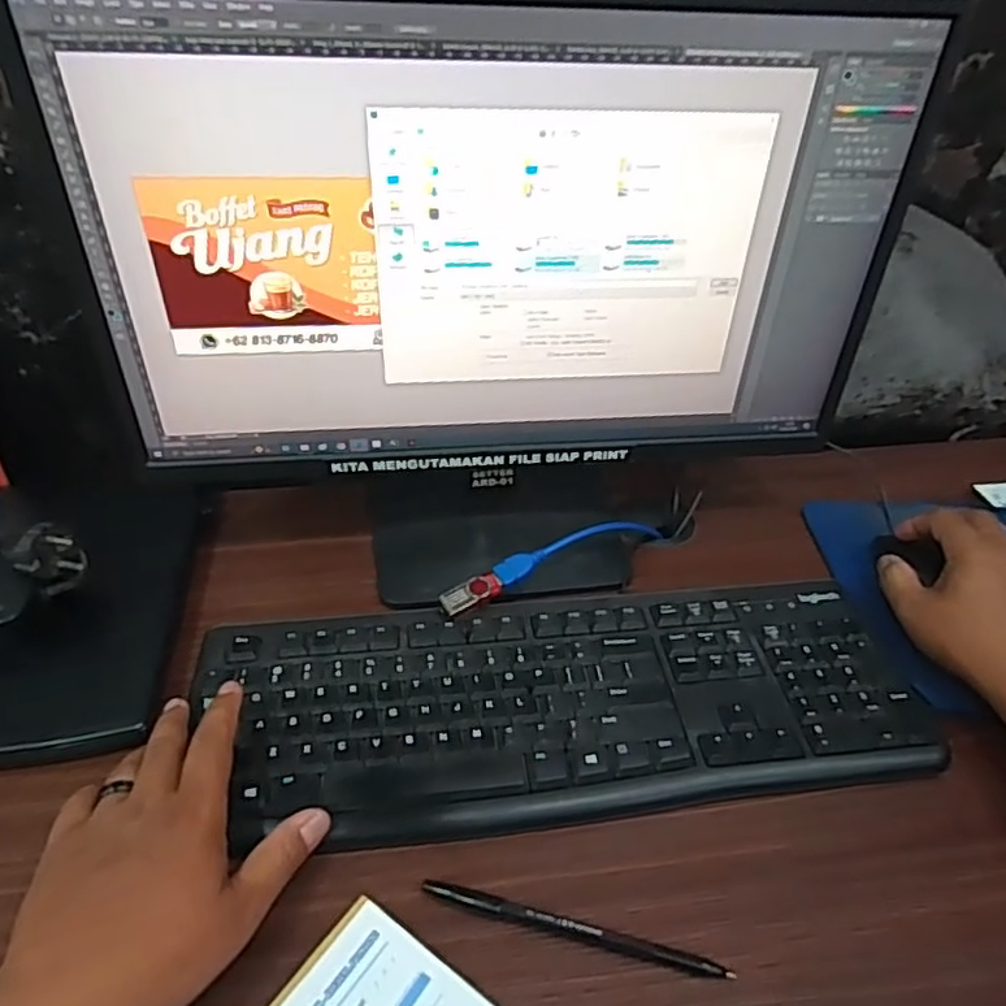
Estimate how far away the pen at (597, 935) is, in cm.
35.3
